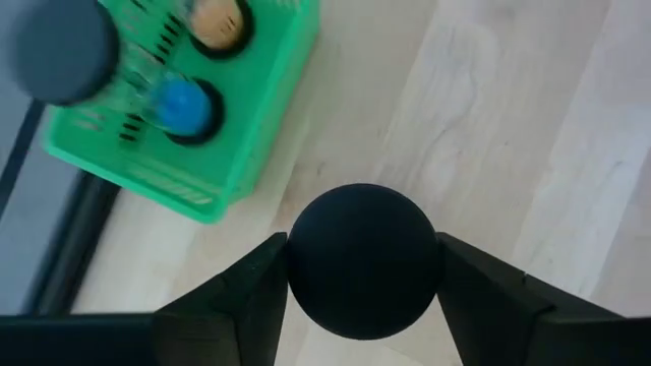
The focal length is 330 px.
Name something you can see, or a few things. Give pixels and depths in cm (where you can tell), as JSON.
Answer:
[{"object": "green bin", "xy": [249, 153], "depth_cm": 15.8}, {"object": "clear-glass hourglass", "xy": [363, 258]}]

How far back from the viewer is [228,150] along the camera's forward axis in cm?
21.5

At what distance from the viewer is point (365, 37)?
20.8 centimetres

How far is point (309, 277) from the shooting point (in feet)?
0.31

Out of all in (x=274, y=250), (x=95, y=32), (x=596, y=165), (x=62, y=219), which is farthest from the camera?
(x=62, y=219)

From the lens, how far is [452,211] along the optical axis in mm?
194

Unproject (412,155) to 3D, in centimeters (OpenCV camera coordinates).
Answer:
(5.1, -1.9, 19.9)

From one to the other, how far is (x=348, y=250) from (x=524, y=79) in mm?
168

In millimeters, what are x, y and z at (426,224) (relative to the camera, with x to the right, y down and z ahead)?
(28, 11, 95)

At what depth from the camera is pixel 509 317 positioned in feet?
0.22

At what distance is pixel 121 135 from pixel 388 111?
0.17 metres

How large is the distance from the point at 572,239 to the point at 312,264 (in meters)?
0.17

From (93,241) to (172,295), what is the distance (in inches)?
2.66

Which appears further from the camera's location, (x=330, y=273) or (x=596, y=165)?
(x=596, y=165)

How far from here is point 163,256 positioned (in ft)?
0.72

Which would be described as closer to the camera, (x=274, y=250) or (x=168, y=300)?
(x=274, y=250)

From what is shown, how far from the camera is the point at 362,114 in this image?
0.20 meters

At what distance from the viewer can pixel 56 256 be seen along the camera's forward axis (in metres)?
0.21
